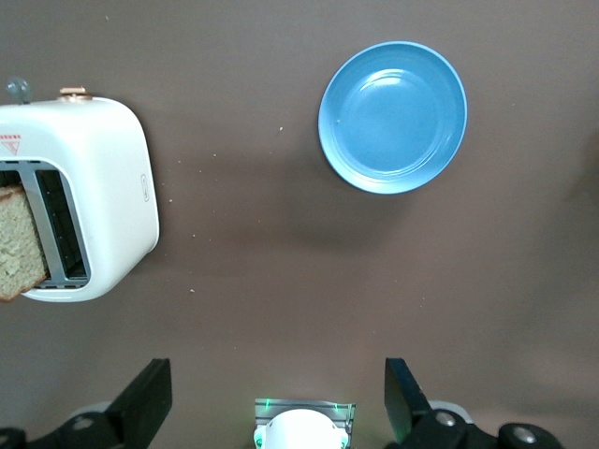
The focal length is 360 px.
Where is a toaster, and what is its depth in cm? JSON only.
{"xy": [76, 149], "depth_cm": 36.4}
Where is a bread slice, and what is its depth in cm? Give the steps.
Location: (21, 254)
Edges: (23, 190), (23, 292)
Size in pixels = 292 - 190 = 102 px
True size ≈ 10.9 cm
Depth = focal length × true size / size in pixels = 360 × 10.9 / 102 = 38.5 cm
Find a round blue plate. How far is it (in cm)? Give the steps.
Location: (394, 111)
Edges: (392, 42), (392, 193)
Size in pixels = 193 - 42 = 151 px
True size ≈ 19.6 cm
Depth = focal length × true size / size in pixels = 360 × 19.6 / 151 = 46.7 cm
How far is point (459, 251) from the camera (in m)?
0.58
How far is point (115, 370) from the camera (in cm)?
67.4
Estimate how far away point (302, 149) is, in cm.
52.2
